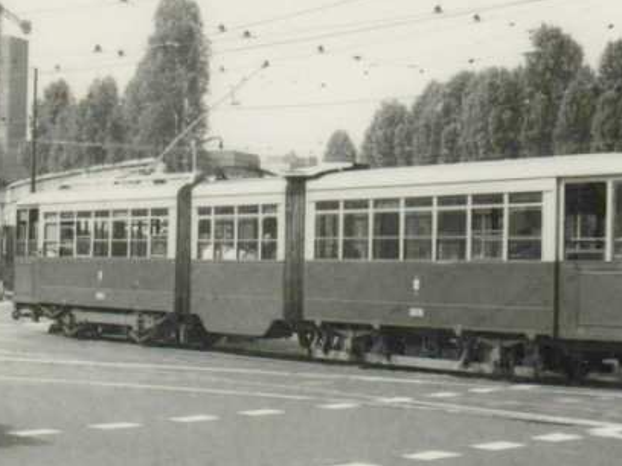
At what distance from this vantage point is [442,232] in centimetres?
1958

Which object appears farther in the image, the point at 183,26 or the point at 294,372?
the point at 183,26

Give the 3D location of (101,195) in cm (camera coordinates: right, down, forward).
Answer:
(-447, -79, 2685)

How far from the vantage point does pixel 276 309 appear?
2227 centimetres

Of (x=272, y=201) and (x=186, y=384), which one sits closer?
(x=186, y=384)

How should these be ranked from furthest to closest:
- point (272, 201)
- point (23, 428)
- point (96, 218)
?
point (96, 218)
point (272, 201)
point (23, 428)

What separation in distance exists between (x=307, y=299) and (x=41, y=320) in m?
14.4

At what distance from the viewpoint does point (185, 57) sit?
68740 millimetres

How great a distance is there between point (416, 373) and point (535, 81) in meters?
49.4

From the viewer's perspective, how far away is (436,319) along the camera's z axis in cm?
1958

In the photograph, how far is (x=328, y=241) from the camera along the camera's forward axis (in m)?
21.5

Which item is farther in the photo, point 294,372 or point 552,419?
point 294,372

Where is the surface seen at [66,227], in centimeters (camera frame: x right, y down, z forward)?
(-542, -12, 2790)

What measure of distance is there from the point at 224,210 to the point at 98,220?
4.39 metres

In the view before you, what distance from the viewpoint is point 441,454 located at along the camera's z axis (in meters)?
11.3

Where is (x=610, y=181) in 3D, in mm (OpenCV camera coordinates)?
(4145, -706, 17428)

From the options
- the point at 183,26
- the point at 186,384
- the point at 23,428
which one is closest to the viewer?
the point at 23,428

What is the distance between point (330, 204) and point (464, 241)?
311 centimetres

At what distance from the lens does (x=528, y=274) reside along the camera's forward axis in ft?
59.7

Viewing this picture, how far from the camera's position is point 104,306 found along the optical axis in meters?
26.3

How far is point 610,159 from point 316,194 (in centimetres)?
583

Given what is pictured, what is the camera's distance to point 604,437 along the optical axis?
41.2 feet

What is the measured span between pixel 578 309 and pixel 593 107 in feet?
157
